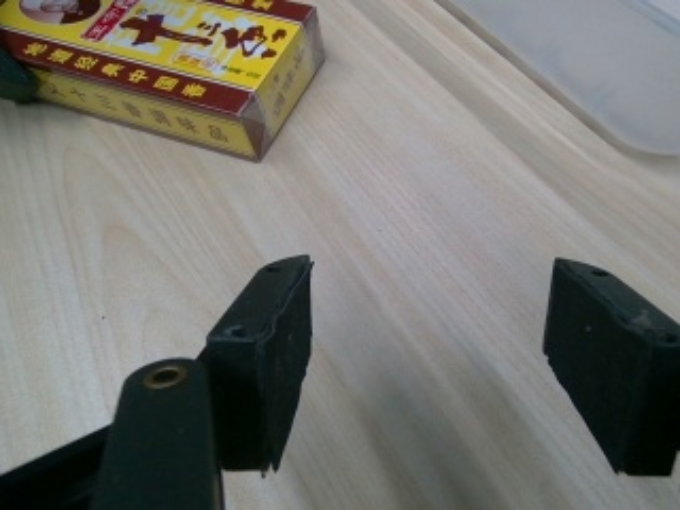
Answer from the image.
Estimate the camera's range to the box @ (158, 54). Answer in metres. 0.165 metres.
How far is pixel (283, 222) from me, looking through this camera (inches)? The depth is 6.1 inches.
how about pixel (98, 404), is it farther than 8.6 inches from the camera No
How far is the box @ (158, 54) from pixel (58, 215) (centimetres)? About 6.6 centimetres.
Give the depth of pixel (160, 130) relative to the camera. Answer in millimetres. 176 millimetres or so.
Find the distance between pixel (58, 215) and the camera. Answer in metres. Maybe 0.169 metres.
